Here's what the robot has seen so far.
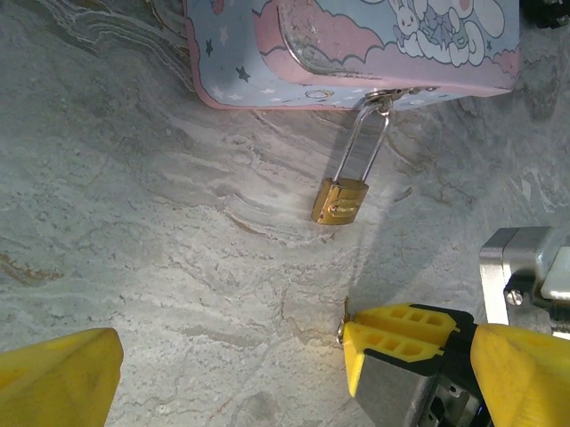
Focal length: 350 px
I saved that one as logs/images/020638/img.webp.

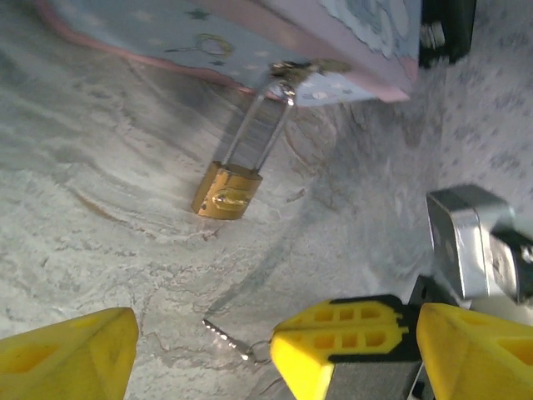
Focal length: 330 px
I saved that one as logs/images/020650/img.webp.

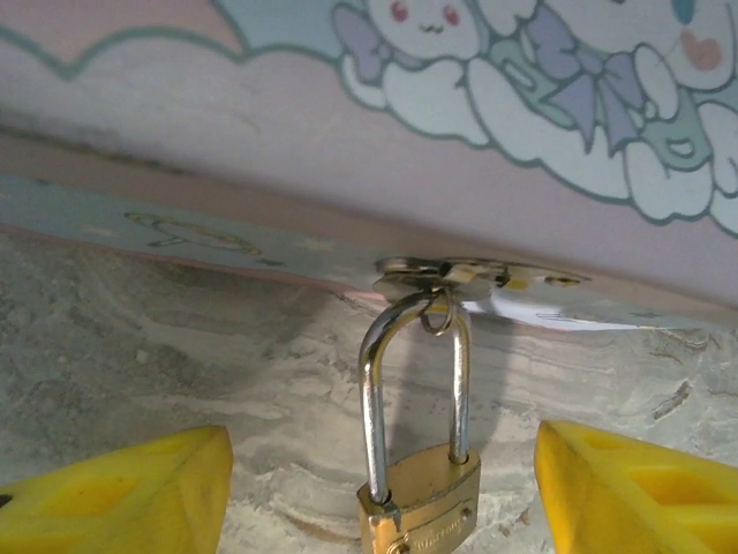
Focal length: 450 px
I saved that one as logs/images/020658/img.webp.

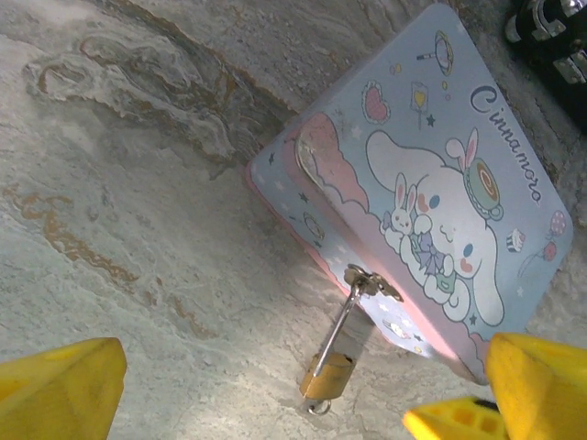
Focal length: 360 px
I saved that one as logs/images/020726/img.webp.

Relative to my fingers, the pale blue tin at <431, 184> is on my right.
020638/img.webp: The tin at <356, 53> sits 9.8 cm from the gripper's fingertips.
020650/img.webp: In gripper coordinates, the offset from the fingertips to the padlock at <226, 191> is 2.3 cm to the left, 1.0 cm up and 7.1 cm forward.
